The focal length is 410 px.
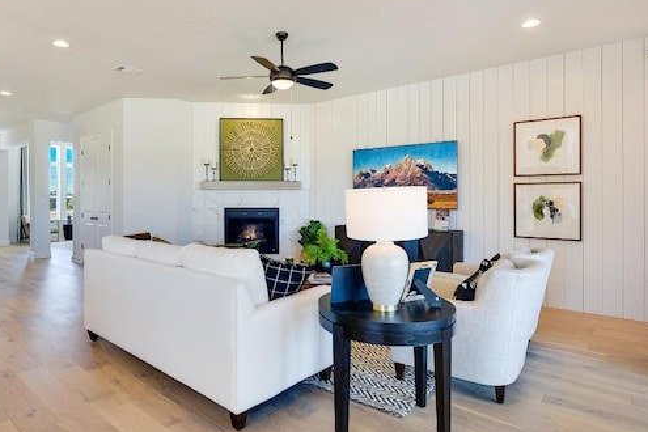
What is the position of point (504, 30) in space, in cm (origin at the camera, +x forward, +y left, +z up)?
(377, -161, 167)

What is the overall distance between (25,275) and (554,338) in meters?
6.82

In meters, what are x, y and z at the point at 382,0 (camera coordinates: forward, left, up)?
(3.12, -0.44, 1.63)

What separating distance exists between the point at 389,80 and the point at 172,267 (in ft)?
12.8

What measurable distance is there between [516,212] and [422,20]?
244 cm

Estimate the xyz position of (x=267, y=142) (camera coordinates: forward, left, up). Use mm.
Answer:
(6449, 896, 1167)

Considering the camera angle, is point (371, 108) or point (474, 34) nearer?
point (474, 34)

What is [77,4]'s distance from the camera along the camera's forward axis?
9.94 feet

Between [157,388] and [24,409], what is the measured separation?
2.33 ft

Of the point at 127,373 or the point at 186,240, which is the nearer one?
the point at 127,373

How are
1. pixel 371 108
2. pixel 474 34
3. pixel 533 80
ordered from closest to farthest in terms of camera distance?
pixel 474 34 → pixel 533 80 → pixel 371 108

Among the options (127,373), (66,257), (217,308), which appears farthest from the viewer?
(66,257)

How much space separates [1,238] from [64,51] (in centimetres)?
789

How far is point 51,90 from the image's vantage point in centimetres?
554

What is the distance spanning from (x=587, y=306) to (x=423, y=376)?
2914mm

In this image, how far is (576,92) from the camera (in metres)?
4.38

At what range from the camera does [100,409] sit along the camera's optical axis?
7.51 feet

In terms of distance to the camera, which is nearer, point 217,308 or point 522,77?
point 217,308

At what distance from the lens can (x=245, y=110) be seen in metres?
6.39

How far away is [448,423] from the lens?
6.40 feet

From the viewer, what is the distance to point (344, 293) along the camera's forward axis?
216cm

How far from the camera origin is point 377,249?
2.00 metres

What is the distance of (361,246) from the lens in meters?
5.73
